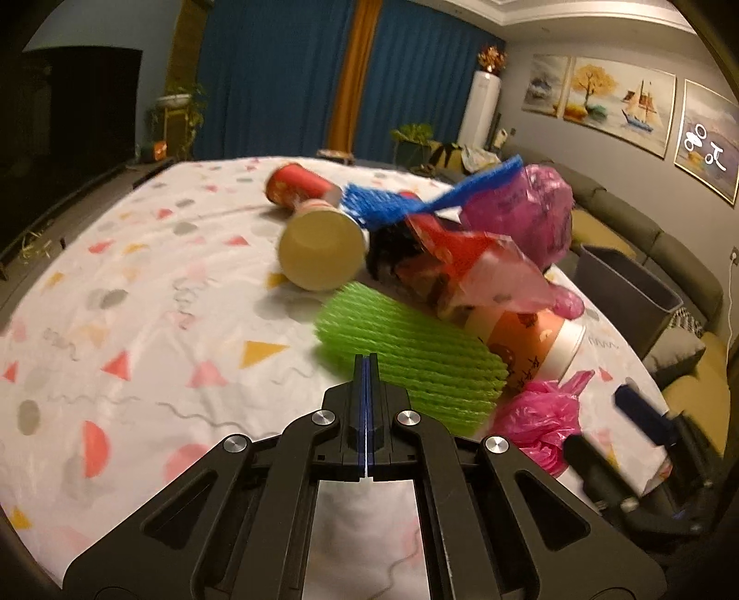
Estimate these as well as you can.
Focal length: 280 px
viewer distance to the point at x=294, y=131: 2715 millimeters
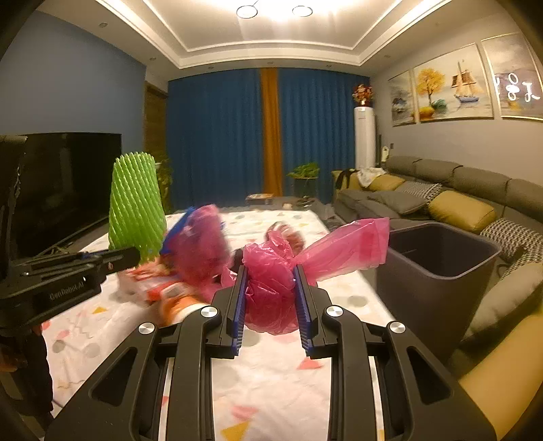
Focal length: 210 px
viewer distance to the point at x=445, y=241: 358 millimeters
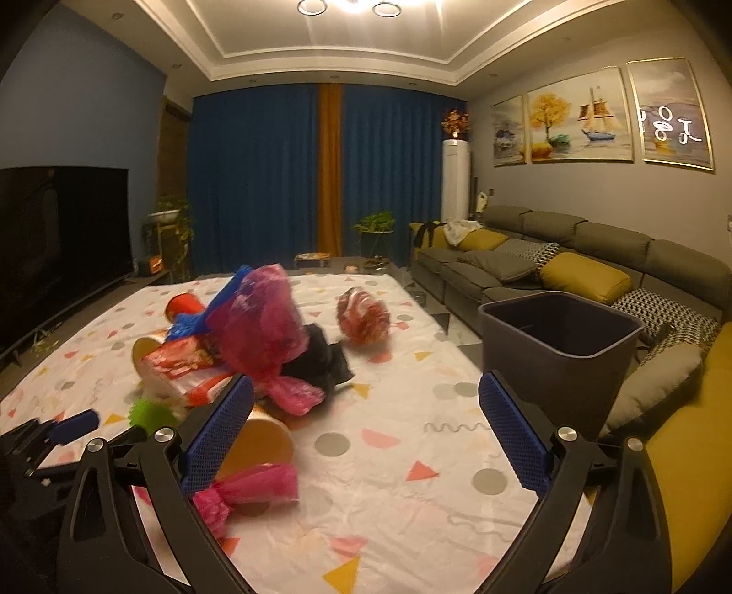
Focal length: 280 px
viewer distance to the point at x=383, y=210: 3338 millimeters
